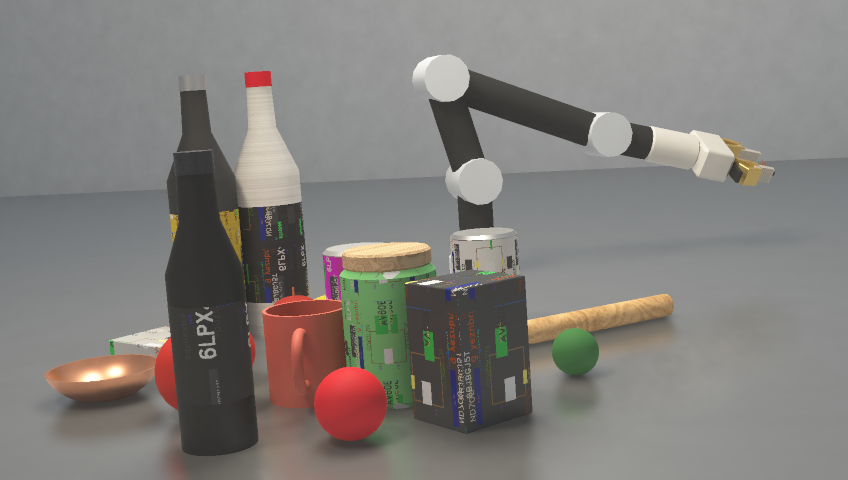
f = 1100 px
gripper aperture needed for the ball seen at (350, 404)? Roughly is fine.

55 millimetres

Between the ball seen at (350, 404) and the bottle seen at (268, 208), which is nearer the lens?

the ball

